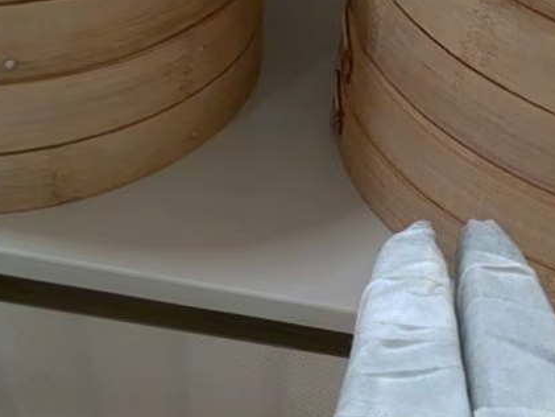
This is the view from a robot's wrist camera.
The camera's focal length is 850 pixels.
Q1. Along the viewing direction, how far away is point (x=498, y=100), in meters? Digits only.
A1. 0.302

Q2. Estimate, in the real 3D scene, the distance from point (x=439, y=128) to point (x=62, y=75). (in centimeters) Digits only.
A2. 15.3

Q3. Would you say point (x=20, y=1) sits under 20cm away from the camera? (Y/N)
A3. N.

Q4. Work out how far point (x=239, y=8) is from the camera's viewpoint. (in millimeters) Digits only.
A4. 409

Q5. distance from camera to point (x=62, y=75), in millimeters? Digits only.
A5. 358

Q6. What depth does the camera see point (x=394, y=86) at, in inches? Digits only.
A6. 14.0

